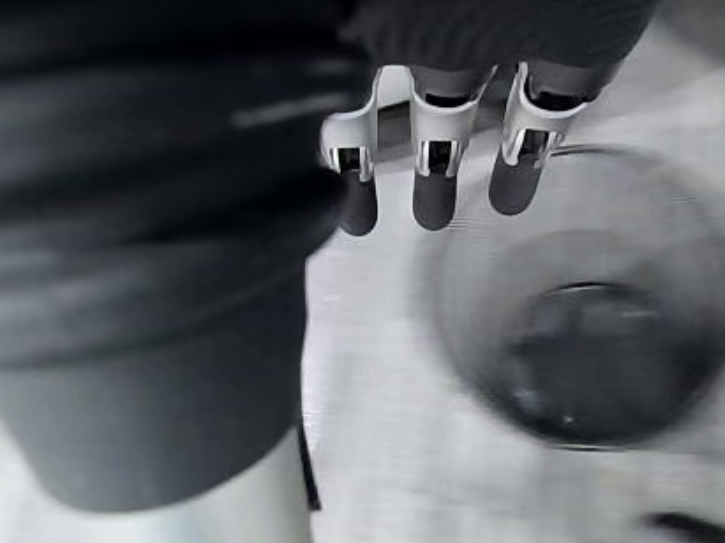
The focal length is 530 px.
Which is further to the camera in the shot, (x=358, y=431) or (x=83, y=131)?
(x=358, y=431)

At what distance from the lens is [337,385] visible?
690 mm

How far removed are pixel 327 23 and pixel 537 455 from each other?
562 millimetres

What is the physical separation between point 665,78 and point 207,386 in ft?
2.298

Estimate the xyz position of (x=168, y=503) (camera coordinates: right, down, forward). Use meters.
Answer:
(-0.023, 0.027, 0.065)

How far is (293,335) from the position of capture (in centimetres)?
7.1

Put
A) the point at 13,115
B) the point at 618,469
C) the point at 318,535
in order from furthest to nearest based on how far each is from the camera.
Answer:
the point at 318,535
the point at 618,469
the point at 13,115

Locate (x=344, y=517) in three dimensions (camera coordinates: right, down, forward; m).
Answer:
(-0.019, 0.286, 0.629)

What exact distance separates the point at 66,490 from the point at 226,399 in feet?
0.068

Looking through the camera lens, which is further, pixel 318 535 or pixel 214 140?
pixel 318 535

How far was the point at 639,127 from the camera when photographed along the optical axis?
60.0 cm

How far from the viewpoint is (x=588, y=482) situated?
512 mm

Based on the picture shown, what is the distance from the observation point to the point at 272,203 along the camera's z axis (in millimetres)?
61

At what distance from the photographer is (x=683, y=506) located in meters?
0.465

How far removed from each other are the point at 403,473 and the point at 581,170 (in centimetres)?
38.7

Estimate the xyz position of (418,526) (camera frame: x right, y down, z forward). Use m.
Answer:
(0.062, 0.277, 0.583)

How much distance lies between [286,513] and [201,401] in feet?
0.079

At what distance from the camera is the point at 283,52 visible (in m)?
0.057

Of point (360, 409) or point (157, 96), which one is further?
point (360, 409)

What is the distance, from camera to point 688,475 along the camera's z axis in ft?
1.547

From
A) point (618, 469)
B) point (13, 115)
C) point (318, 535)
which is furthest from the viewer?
point (318, 535)

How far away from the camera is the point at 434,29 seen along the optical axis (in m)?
0.077

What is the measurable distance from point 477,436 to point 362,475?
0.485 feet
